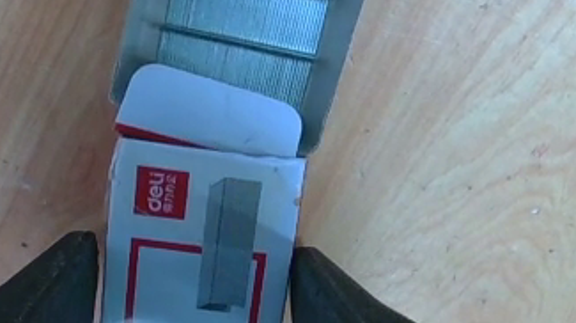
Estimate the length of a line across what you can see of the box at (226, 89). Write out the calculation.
Real size ≈ 4.3 cm
Edge pixels: (118, 62), (326, 115)
Size in the image = √((326 - 118)² + (115 - 62)²) = 215 px
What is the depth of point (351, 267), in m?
0.15
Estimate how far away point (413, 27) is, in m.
0.14
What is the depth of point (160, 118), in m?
0.13
